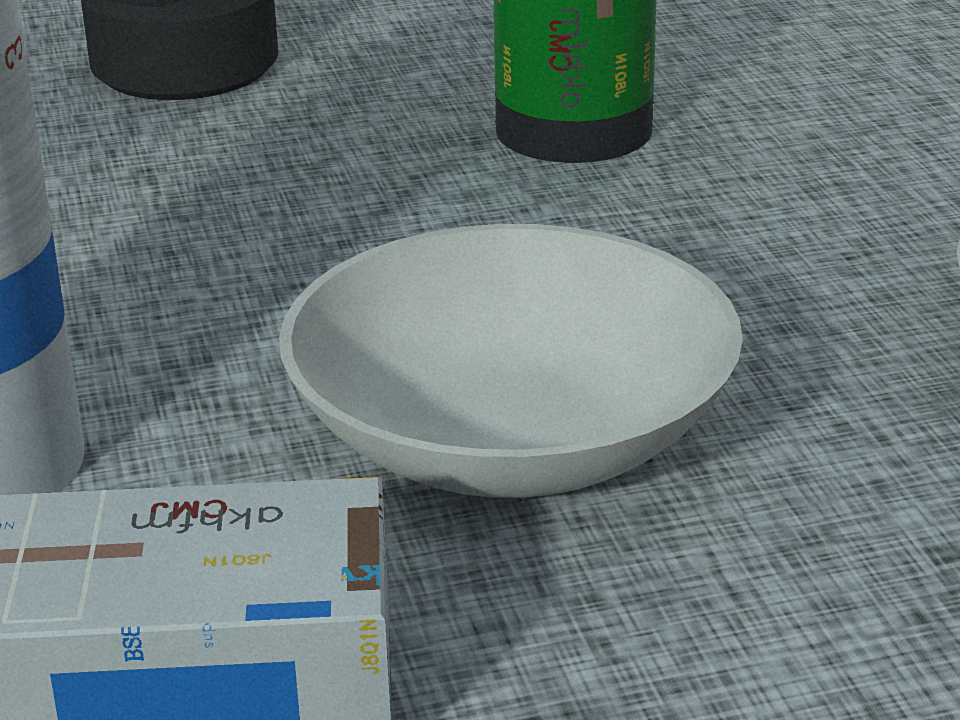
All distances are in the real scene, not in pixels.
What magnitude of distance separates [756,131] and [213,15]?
19.3cm

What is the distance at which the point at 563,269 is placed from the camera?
0.53m

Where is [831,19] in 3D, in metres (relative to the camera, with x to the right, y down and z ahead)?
(0.136, -0.131, 0.745)

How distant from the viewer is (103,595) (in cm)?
38.3

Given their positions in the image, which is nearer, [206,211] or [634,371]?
[634,371]

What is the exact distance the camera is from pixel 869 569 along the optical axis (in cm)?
44.7

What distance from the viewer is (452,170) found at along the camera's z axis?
63.6 centimetres

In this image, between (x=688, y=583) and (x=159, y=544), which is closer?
(x=159, y=544)

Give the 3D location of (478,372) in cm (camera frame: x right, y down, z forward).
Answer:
(0.0, 0.3, 51.8)

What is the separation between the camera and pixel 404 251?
524 mm

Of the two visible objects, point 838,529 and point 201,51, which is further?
point 201,51

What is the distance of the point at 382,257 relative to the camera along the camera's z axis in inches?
20.50

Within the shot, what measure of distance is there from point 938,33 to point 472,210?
0.743 ft

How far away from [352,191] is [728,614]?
0.790 feet

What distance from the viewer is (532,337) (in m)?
0.53

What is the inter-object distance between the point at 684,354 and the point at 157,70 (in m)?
0.27

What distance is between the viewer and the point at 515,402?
50.5 centimetres

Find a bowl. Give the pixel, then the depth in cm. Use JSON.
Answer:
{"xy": [510, 355], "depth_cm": 52.4}
